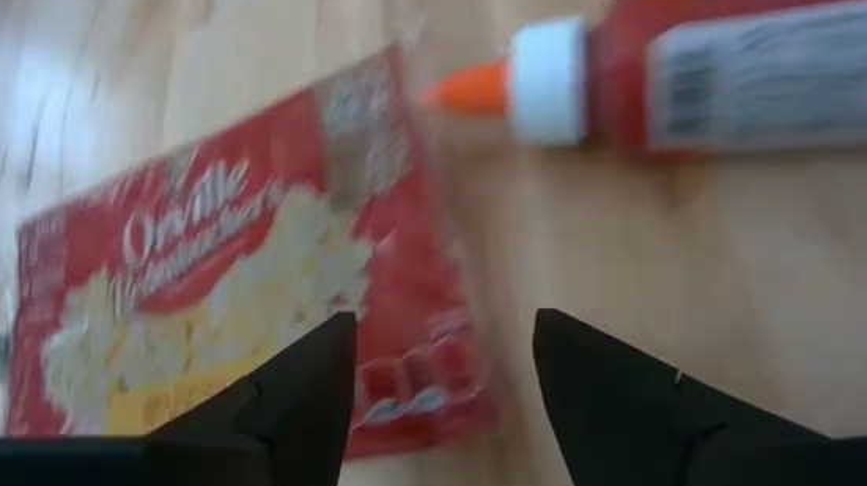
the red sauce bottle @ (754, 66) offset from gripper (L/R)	5 centimetres right.
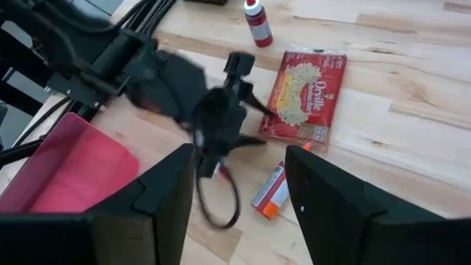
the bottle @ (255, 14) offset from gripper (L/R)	6 centimetres right.
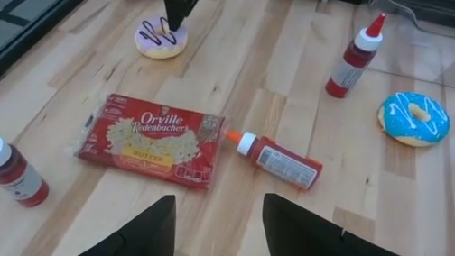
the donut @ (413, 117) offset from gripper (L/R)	27 centimetres right.
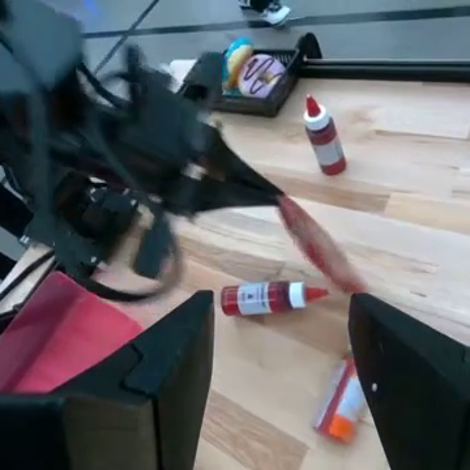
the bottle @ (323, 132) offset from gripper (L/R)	8 centimetres right.
